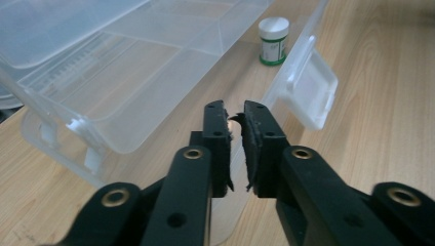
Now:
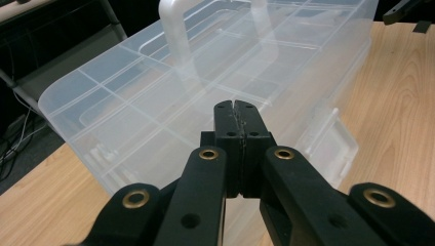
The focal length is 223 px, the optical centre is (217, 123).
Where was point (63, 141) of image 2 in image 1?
hidden
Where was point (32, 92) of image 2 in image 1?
out of view
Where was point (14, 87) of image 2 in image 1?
out of view
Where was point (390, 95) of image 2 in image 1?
[355, 49]
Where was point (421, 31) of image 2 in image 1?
out of view
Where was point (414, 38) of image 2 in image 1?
out of view
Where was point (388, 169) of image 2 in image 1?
[353, 117]
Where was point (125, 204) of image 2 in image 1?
on the gripper
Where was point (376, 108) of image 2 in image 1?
[341, 61]
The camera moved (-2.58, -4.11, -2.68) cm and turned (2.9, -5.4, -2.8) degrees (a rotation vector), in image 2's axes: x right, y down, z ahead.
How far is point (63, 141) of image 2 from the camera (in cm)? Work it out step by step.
Match in image 1: hidden, so can't triangulate
Depth by eye: about 141.6 cm
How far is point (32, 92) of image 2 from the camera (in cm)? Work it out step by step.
Match in image 1: out of view, so can't triangulate
Depth by eye: about 132.7 cm
